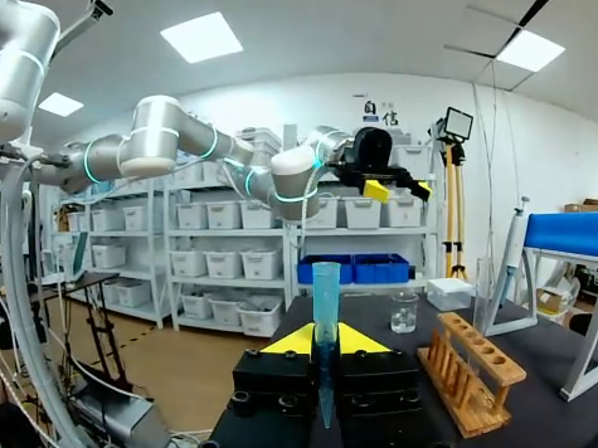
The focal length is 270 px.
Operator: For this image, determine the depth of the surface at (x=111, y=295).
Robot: 247.1 centimeters, roughly.
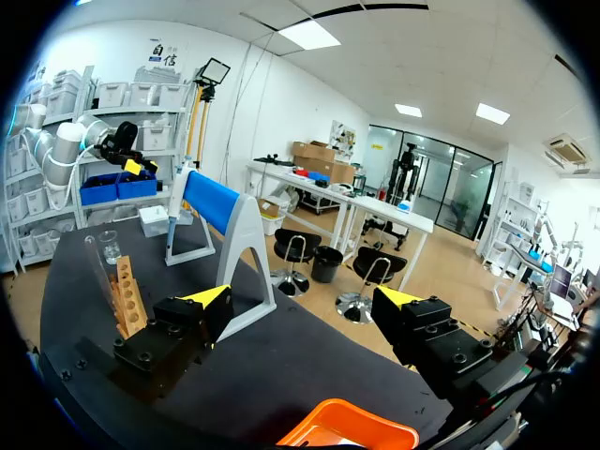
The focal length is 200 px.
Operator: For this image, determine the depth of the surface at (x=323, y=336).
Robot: 36.4 centimeters, roughly.
